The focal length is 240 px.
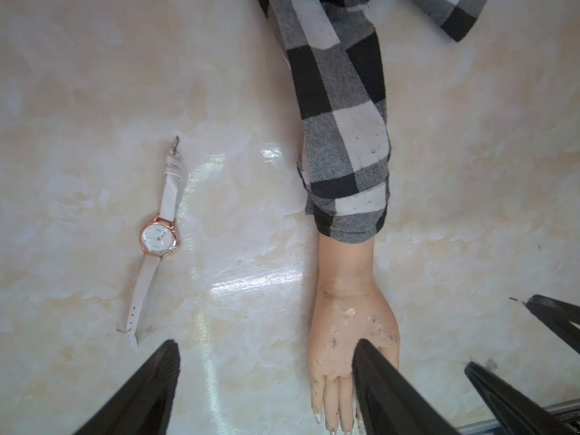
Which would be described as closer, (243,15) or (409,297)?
(243,15)

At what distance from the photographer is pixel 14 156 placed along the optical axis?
16.2 cm

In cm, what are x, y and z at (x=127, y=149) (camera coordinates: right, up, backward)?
(-12.5, 4.9, -17.6)

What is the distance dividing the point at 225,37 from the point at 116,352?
0.892 feet

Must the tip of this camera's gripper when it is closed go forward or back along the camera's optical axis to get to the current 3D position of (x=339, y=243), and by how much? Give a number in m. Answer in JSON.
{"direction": "forward", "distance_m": 0.091}

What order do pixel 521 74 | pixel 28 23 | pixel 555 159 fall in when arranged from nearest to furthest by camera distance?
pixel 28 23, pixel 521 74, pixel 555 159

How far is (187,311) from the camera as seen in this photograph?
0.725ft

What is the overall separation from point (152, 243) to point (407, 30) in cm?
25.9

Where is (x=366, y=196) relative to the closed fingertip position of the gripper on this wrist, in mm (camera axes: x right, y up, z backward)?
(58, 62, -72)

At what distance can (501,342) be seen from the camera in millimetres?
311

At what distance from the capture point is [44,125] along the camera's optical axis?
0.161 m

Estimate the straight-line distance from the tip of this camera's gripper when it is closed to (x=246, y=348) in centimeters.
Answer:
17.0

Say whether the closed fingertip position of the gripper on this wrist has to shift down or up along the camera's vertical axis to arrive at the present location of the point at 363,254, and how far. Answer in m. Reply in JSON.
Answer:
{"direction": "up", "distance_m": 0.023}

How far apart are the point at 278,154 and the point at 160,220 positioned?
0.362 feet

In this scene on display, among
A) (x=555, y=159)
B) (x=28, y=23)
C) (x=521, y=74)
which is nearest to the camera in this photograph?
(x=28, y=23)

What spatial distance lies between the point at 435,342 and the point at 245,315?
219 millimetres

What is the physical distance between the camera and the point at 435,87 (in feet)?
0.691

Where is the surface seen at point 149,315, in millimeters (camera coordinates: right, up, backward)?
(-130, -85, -215)

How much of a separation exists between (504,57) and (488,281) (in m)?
0.202

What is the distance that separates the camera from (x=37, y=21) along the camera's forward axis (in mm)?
145

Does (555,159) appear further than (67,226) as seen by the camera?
Yes

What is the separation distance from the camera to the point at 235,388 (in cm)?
25.5

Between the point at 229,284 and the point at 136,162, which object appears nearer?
the point at 136,162

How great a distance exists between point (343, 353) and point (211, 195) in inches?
6.72

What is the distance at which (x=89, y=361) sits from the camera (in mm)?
215

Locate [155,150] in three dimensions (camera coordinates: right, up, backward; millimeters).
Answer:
(-105, 48, -180)

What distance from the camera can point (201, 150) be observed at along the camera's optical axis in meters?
0.187
